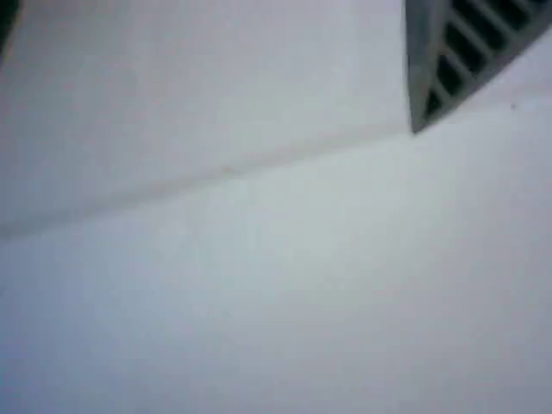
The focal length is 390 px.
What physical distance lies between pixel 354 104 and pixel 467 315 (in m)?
0.138

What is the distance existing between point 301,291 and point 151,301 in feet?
0.279

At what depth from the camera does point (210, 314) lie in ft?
0.742

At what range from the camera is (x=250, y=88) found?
0.192 meters

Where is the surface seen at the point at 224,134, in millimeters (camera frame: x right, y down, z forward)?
(-21, -34, 197)

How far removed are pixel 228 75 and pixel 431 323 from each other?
0.582 feet

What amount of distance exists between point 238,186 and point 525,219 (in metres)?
0.155

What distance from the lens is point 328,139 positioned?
8.03 inches

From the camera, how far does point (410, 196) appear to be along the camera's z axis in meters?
0.219

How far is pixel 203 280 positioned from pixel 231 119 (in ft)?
0.295

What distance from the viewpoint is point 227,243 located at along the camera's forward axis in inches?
8.40

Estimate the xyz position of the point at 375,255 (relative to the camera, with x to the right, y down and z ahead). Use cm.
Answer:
(6.3, 3.1, 22.8)

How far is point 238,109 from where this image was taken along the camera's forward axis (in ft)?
0.637

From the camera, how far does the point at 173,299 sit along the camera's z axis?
0.220 metres

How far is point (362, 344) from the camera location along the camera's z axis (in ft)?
0.800

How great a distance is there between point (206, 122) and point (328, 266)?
0.106 m

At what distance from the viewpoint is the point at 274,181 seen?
0.206 meters

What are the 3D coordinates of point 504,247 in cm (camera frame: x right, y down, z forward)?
(13.1, 2.5, 21.6)
